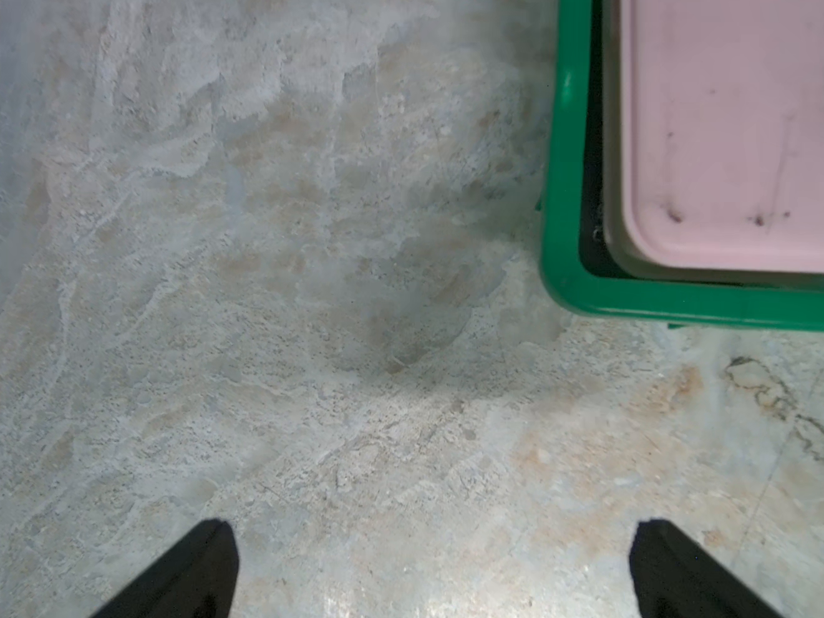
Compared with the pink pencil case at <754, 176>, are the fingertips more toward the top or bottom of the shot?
bottom

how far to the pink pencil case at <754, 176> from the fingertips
approx. 152 millimeters

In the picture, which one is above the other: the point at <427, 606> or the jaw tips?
the jaw tips

